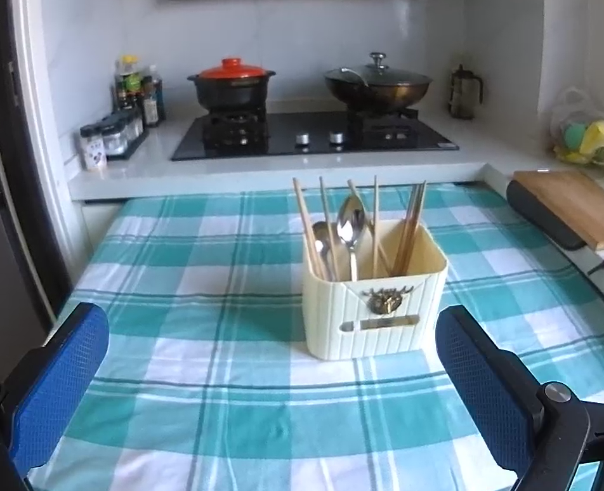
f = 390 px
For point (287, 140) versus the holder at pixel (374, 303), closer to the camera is the holder at pixel (374, 303).
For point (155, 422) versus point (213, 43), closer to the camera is point (155, 422).
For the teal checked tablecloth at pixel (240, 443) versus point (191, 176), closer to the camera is the teal checked tablecloth at pixel (240, 443).
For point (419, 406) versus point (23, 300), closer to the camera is point (419, 406).
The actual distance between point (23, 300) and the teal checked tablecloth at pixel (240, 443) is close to 89.1 cm.
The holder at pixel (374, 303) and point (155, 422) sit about 27.3 cm from each other.
